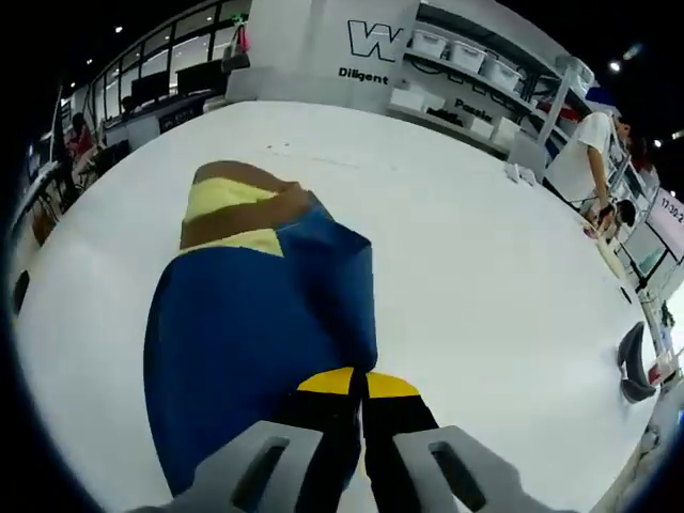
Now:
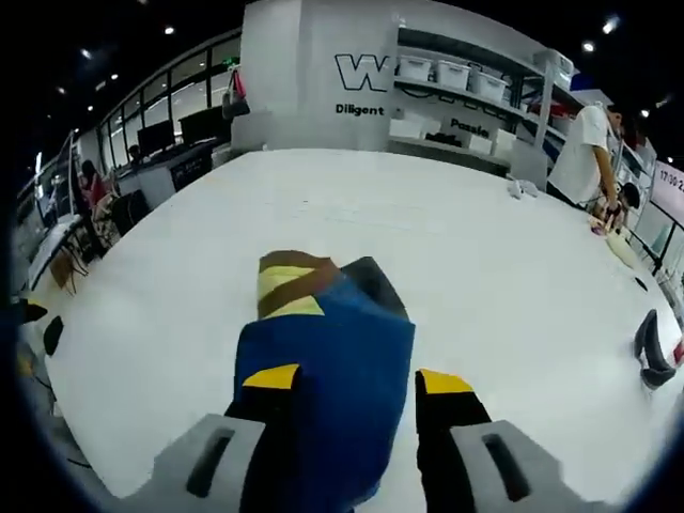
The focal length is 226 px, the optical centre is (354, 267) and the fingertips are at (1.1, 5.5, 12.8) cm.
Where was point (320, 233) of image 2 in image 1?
[296, 175]
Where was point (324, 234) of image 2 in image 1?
[301, 176]
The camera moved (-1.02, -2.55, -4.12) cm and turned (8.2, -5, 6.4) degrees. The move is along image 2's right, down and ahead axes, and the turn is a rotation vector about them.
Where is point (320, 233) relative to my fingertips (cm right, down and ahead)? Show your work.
Same point in image 1: (296, 175)
Lens distortion: too large to triangulate
Estimated depth ≈ 36.3 cm
Right of the camera = (x − centre x) × depth / focal length = (320 − 354) × 36.3 / 226 = -5.5 cm
Down from the camera = (y − centre y) × depth / focal length = (233 − 267) × 36.3 / 226 = -5.5 cm
From the fingertips = (right, down, depth) − fingertips = (-5.5, -5.5, 36.3) − (1.1, 5.5, 12.8) = (-6.6, -11.0, 23.5) cm
Between the fingers? no
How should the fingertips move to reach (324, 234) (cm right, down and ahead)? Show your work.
Same point in image 1: (301, 176)
Lens distortion: too large to triangulate
Estimated depth ≈ 36.2 cm
Right of the camera = (x − centre x) × depth / focal length = (324 − 354) × 36.2 / 226 = -4.8 cm
Down from the camera = (y − centre y) × depth / focal length = (234 − 267) × 36.2 / 226 = -5.3 cm
From the fingertips = (right, down, depth) − fingertips = (-4.8, -5.3, 36.2) − (1.1, 5.5, 12.8) = (-5.9, -10.8, 23.4) cm
Between the fingers? no
